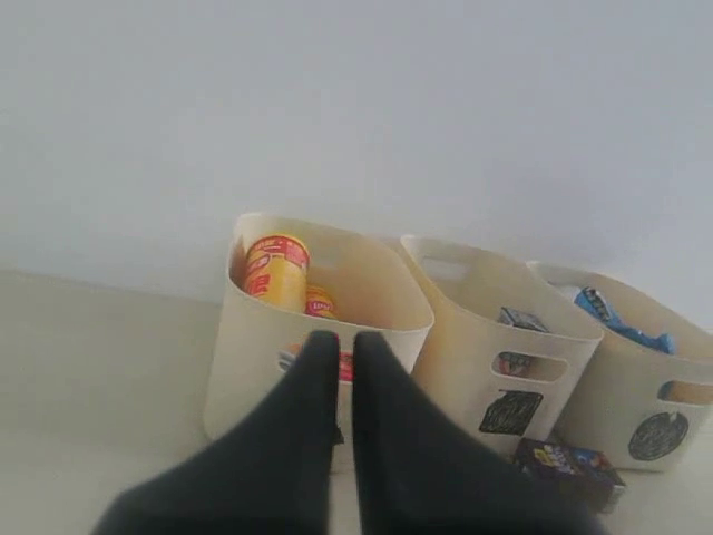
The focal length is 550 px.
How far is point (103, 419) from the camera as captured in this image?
1.496 feet

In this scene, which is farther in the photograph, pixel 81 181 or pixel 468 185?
pixel 468 185

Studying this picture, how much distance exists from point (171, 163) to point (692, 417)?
2.047ft

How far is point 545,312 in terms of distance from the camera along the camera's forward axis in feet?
2.110

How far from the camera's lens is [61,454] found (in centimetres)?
41.0

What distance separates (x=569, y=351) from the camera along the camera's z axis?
1.678 ft

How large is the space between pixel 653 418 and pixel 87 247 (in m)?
0.647

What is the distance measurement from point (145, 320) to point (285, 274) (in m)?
0.194

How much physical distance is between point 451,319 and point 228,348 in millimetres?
206

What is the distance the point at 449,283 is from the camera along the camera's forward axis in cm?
73.6

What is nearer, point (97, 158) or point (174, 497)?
point (174, 497)

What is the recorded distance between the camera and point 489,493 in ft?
0.180

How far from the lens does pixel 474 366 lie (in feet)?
1.675

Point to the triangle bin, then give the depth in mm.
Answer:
[252,357], 413 mm

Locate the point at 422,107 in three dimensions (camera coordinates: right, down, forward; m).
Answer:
(0.080, -0.159, 0.644)

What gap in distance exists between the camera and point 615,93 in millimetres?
674

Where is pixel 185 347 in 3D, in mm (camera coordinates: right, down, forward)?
(-181, 112, 591)

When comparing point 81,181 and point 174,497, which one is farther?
point 81,181
